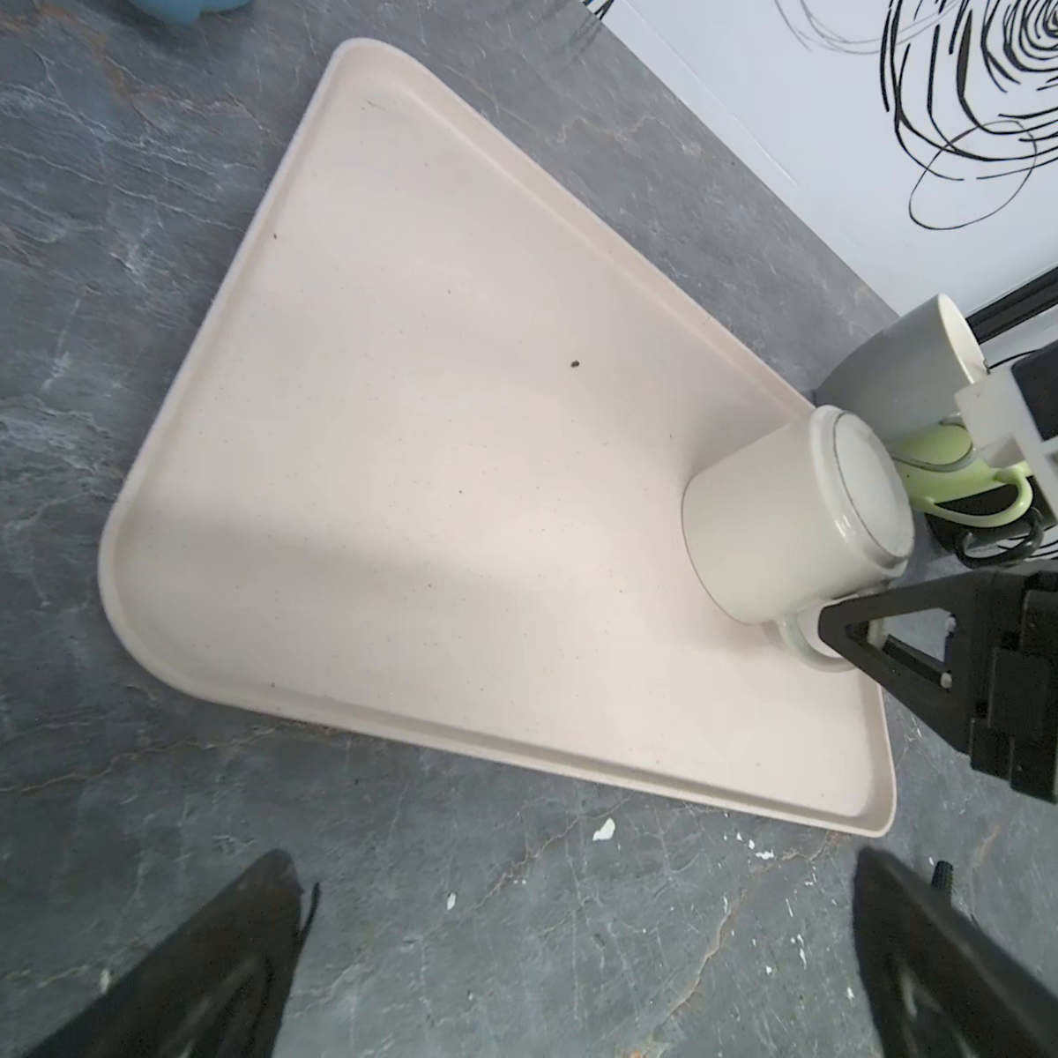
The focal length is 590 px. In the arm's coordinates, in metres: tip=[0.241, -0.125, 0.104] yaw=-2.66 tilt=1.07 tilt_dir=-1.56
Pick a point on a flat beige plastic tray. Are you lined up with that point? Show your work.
Flat beige plastic tray: at (427, 459)
Where the gripper would land if it went straight down: (343, 862)
Error right in the picture ≈ 0.010 m
Error up in the picture ≈ 0.123 m
Picture right, in the arm's axes = (cos(yaw), sin(yaw)) = (cos(-2.66), sin(-2.66)) = (-0.886, -0.463)
Picture up, in the arm's axes = (-sin(yaw), cos(yaw)) = (0.463, -0.886)
Move = error right × picture right + error up × picture up = 0.010 × (-0.886, -0.463) + 0.123 × (0.463, -0.886) = (0.048, -0.114) m
Target = tip + move = (0.241, -0.125) + (0.048, -0.114) = (0.289, -0.239) m
Length of the move = √(0.048² + (-0.114)²) = 0.124 m
Lined up (within 0.02 m)? 0.124 ≥ 0.02, so no
